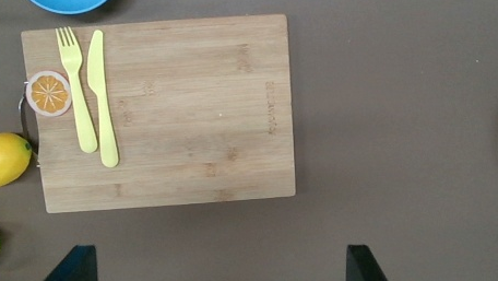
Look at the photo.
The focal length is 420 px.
> In the wrist cam view, is the orange located at (47, 92) up or down from where the gripper points, and by how much in metres? Answer in JSON. Use signs: + is down.
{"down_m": -0.033}
> For the TCP to reach the yellow knife located at (96, 56), what translation is needed in the TCP frame in metres? Answer in JSON. Use signs: + is right and down and forward.
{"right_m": -0.179, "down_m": -0.078, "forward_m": 0.365}
> On which side, left or right, of the fingers is the orange located at (47, 92)? Answer in JSON.
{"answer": "left"}
> how far do the fingers have to go forward to get to the orange located at (47, 92)
[metres] Answer in JSON.
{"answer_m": 0.364}
